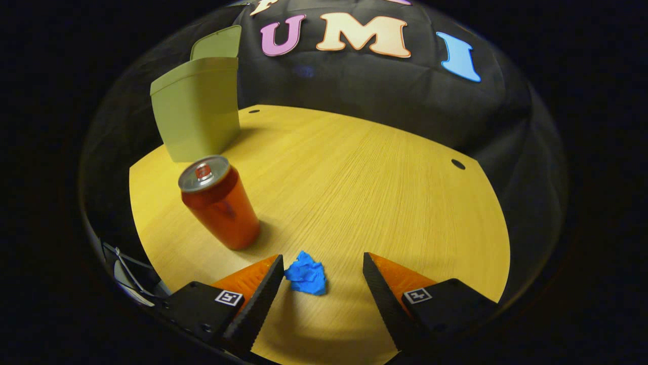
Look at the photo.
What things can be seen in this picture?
There is a red-orange can, a crumpled blue piece of material, a green bin, colourful letters on a dark backdrop, and a pair of gripper jaws on a table.
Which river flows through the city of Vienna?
The Danube flows through Vienna.
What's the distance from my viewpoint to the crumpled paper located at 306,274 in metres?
0.148
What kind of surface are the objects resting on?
A light wood-grain tabletop
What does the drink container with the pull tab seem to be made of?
Metal, likely aluminium
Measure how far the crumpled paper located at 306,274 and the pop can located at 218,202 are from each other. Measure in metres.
0.119
